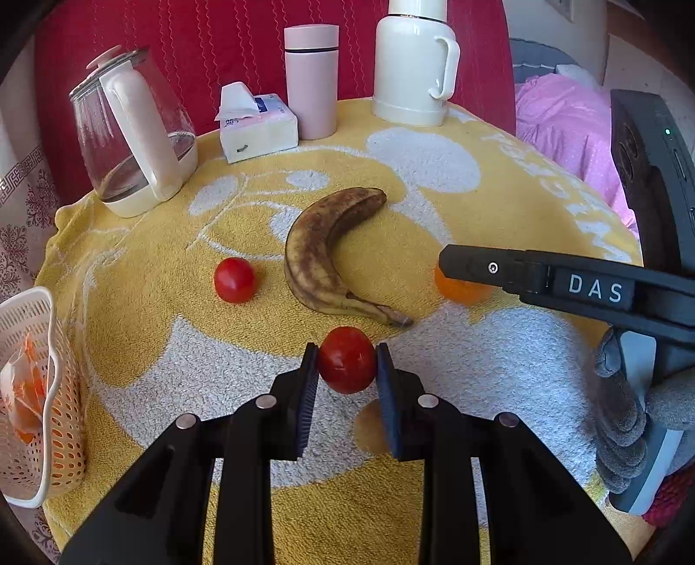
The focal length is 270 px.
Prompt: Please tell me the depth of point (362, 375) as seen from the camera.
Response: around 10.8cm

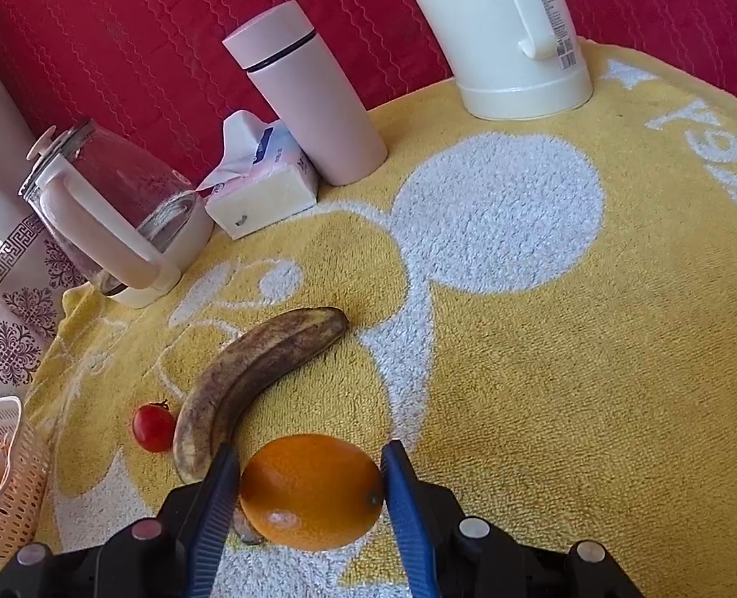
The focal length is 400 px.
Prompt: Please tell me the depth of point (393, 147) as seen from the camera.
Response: around 34.5cm

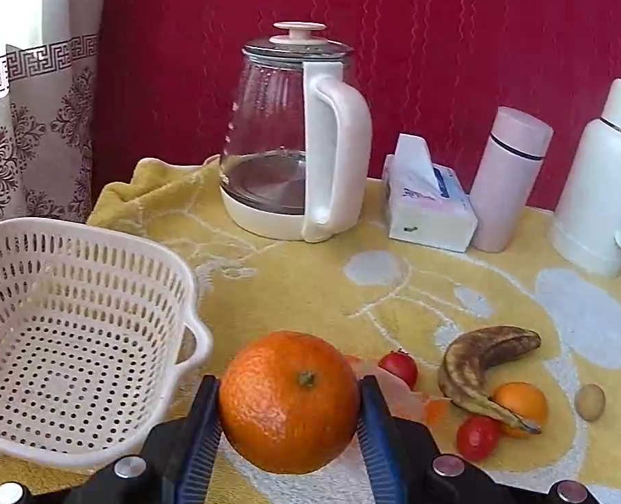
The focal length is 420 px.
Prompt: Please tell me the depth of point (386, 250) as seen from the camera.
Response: around 42.7cm

